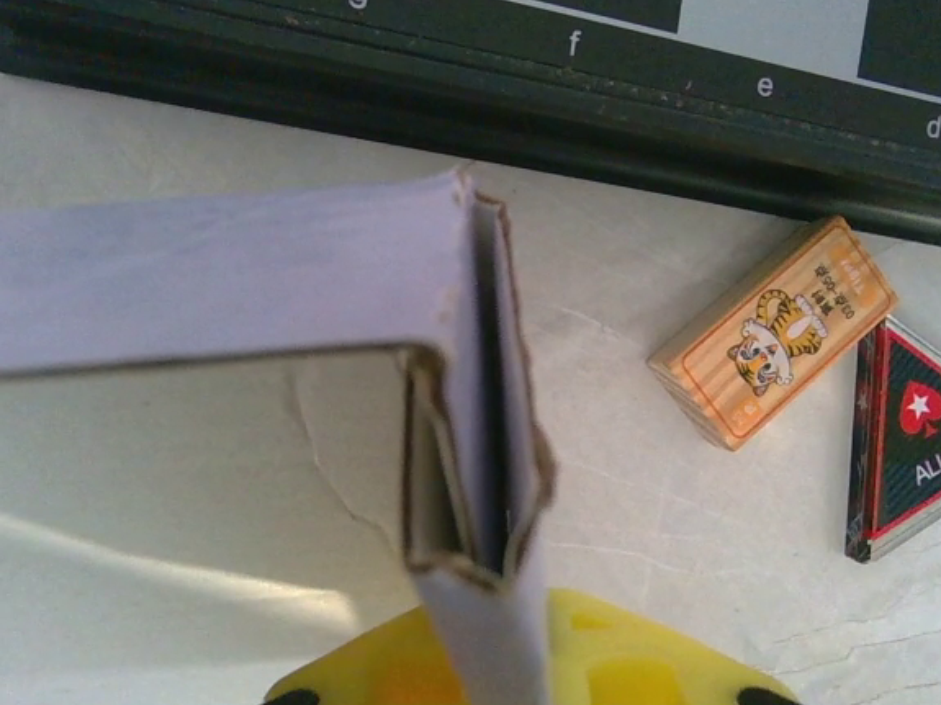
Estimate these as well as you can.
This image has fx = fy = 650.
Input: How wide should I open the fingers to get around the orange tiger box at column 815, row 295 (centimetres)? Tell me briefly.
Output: For the orange tiger box at column 815, row 295, the width is 2.9 cm.
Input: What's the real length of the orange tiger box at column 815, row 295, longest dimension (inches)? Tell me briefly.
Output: Measured end to end, the orange tiger box at column 815, row 295 is approximately 2.4 in.
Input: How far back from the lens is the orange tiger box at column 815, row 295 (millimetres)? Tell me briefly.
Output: Measured from the camera, the orange tiger box at column 815, row 295 is 161 mm away.
